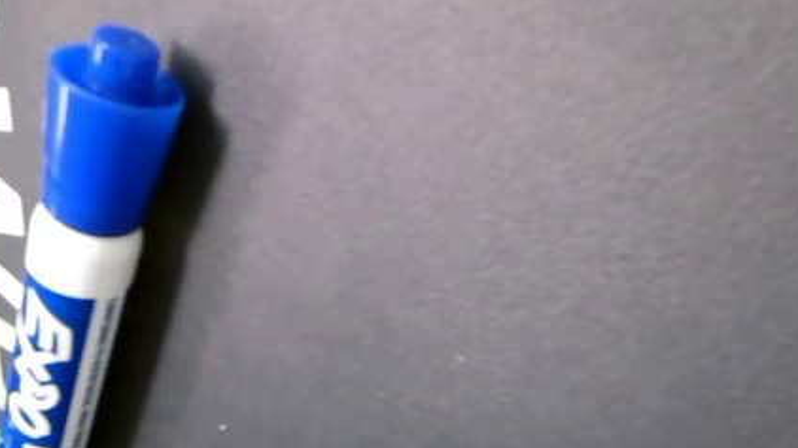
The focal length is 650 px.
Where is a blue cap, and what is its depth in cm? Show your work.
Position in the image: (114, 110)
Edges: (105, 236), (121, 26)
Apparent size = sqrt((121 - 105)^2 + (236 - 26)^2) = 211 px
Real size: about 3.0 cm
Depth = focal length * real size / apparent size = 650 * 3.0 / 211 = 9.2 cm
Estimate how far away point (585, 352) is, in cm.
7.7
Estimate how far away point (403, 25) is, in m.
0.076
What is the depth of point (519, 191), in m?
0.075
